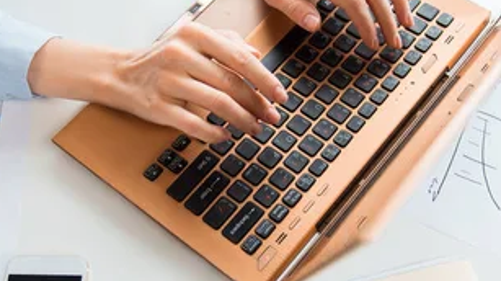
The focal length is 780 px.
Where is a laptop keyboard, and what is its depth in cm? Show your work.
Location: (305, 126)
Edge pixels: (195, 214), (430, 5)
Size in pixels = √((430 − 195)² + (214 − 5)²) = 314 px
Actual size ≈ 26.1 cm
Depth = focal length × actual size / size in pixels = 780 × 26.1 / 314 = 64.8 cm
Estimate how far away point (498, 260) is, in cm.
61.6
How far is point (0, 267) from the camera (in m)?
0.655
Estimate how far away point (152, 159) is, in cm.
66.3
